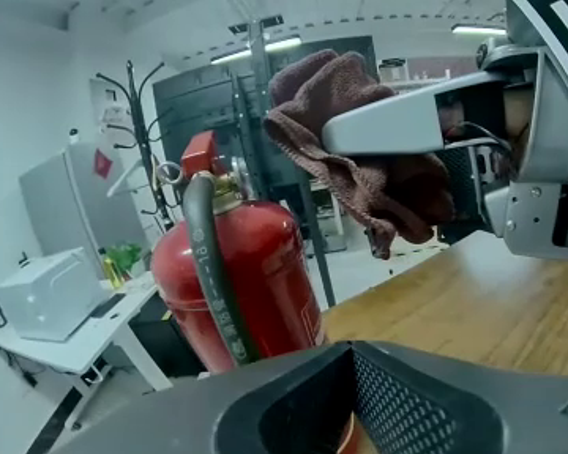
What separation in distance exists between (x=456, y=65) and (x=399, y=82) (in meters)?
1.63

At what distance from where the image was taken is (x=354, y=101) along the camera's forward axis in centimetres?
12.9

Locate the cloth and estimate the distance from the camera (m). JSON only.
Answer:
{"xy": [365, 185], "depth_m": 0.123}

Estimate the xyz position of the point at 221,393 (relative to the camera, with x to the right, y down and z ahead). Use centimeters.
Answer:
(-2.3, 5.6, 7.4)

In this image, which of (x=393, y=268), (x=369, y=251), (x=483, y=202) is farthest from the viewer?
(x=369, y=251)

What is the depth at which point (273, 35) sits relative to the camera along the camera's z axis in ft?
9.55

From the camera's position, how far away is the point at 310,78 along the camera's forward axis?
0.442ft

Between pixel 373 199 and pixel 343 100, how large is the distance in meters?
0.07

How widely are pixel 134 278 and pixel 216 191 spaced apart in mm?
1175

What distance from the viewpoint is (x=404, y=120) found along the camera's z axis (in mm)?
99

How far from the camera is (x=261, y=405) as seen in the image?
6.5 centimetres

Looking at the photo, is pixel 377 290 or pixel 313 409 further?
pixel 377 290

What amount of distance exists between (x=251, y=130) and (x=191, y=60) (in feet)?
10.38

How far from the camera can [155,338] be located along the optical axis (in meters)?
1.32

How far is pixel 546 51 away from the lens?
0.04 meters

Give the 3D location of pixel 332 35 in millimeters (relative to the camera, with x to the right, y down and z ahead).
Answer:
(549, -2793, 2835)

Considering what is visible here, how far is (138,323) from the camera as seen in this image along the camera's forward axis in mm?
1303

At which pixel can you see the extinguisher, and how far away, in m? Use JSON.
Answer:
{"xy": [248, 279], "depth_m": 0.162}

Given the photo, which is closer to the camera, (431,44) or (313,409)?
(313,409)
